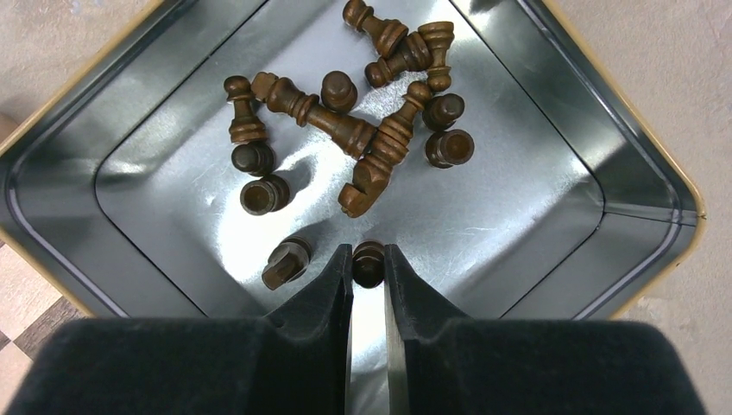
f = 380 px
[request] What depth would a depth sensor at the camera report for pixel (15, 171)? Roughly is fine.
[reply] The z-distance from the camera to pixel (15, 171) is 12 cm.
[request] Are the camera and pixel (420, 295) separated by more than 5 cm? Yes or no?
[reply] yes
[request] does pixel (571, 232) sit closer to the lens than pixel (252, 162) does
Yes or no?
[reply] no
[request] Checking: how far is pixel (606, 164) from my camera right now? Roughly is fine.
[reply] Relative to the camera, pixel (606, 164) sits at a depth of 16 cm.
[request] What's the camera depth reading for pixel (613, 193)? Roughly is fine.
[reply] Pixel (613, 193) sits 17 cm from the camera.
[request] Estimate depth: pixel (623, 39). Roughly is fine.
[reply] The picture puts pixel (623, 39) at a depth of 18 cm.
